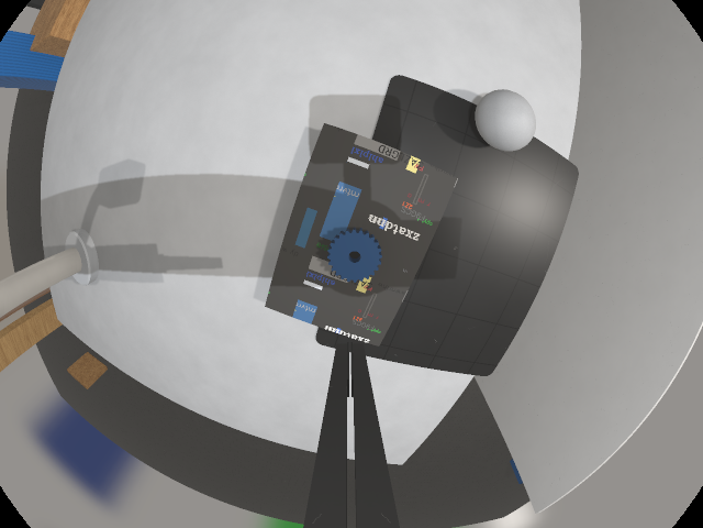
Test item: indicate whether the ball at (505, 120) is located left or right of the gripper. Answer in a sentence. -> In this image, the ball at (505, 120) sits on the gripper's right.
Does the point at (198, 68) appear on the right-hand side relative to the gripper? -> No.
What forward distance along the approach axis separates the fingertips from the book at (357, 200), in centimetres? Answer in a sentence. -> Measured along the approach axis, the fingertips are short of the book at (357, 200) by 11.8 centimetres.
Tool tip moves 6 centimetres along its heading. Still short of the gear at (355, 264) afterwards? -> Yes.
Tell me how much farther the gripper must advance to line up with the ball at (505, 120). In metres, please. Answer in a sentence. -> In the pointing direction, the distance still to close between the jaws and the ball at (505, 120) is 0.080 metres.
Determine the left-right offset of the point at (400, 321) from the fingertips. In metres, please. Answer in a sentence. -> The left/right gap between the gripper fingers and the point at (400, 321) measures 0.054 metres right.
